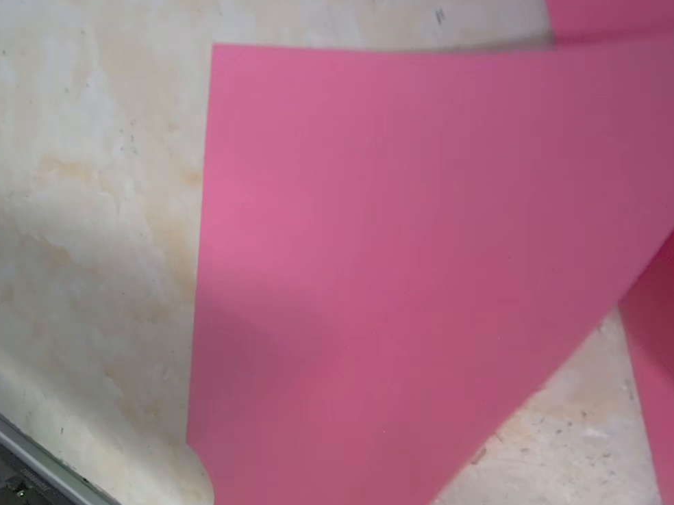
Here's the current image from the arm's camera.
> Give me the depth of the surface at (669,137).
13.9 cm
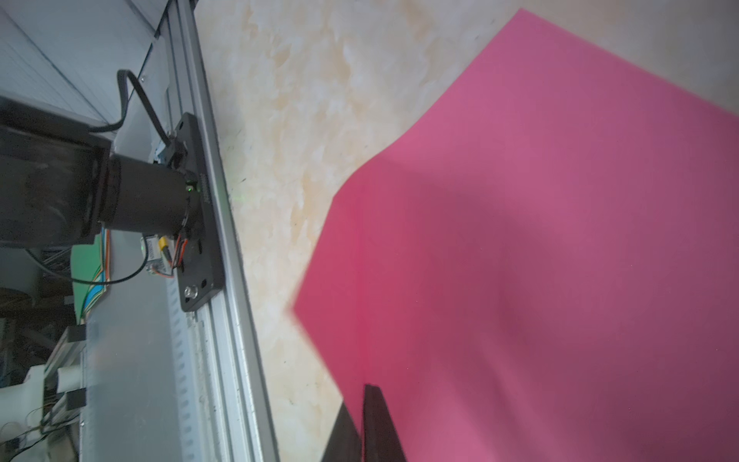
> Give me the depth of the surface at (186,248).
25.4 cm
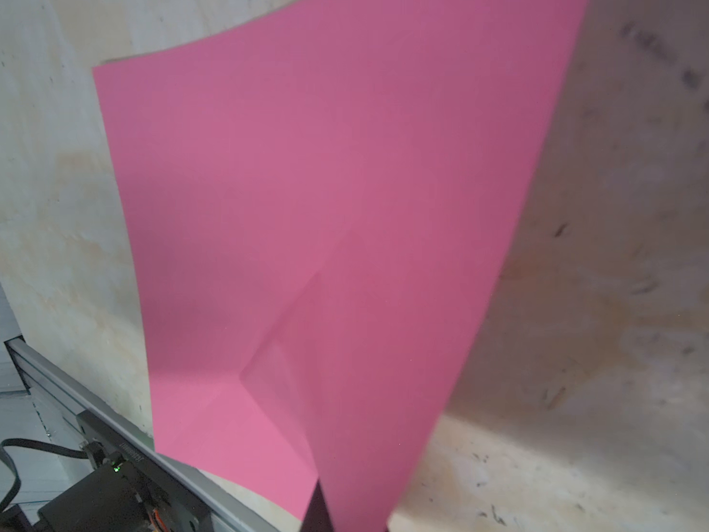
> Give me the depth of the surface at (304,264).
10.6 cm
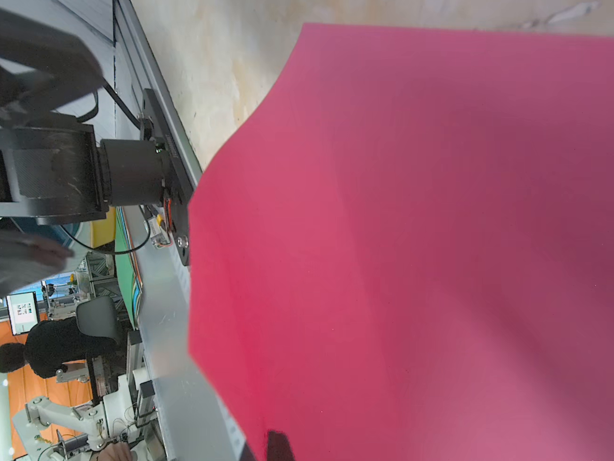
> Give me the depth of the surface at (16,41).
9.6 cm
